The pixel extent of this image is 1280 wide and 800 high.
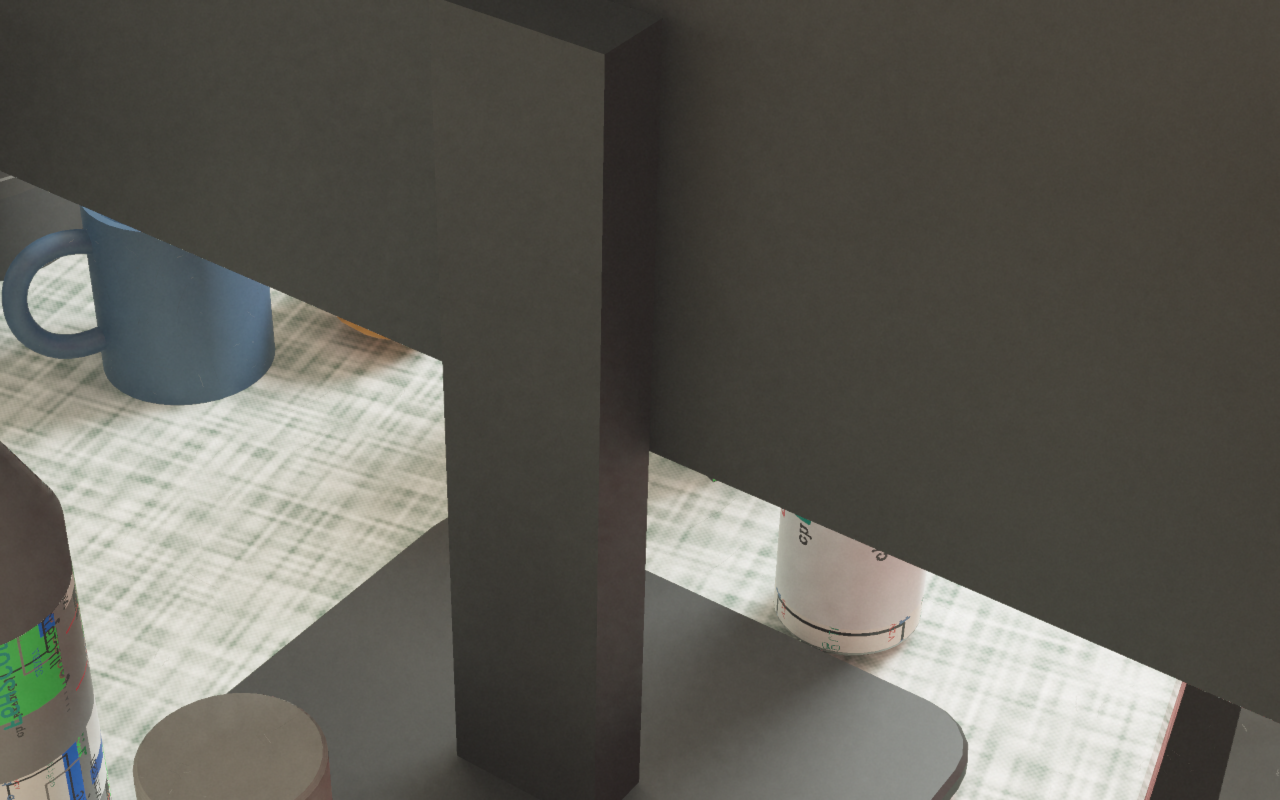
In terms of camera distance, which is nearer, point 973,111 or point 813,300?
point 973,111

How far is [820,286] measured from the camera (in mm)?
567

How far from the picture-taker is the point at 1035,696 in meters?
0.76

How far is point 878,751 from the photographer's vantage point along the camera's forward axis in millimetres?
724

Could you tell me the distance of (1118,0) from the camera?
1.569ft

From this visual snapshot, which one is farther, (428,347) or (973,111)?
(428,347)

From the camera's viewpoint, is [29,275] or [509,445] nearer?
[509,445]

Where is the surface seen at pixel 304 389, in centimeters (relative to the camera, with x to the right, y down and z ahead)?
(-13.7, -0.4, 89.9)

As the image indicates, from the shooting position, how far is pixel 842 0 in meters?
0.52

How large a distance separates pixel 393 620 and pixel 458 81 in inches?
10.25

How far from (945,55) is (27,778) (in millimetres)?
338

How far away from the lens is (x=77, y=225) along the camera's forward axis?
986 millimetres

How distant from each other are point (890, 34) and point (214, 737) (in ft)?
0.92

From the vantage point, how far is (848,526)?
1.976 feet

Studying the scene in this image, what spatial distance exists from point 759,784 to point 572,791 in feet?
0.21

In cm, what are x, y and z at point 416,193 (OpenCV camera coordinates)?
(-6.5, -6.0, 63.9)

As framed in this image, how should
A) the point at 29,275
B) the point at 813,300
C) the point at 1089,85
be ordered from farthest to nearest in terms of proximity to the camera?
the point at 29,275, the point at 813,300, the point at 1089,85

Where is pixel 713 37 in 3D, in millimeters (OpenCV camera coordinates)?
(18, -90, 548)

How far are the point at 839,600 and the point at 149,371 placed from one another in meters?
0.30

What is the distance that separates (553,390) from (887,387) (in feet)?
0.31

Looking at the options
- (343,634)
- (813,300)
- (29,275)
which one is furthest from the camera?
(29,275)

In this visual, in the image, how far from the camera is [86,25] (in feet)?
2.26

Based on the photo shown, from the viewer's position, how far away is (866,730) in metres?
0.73
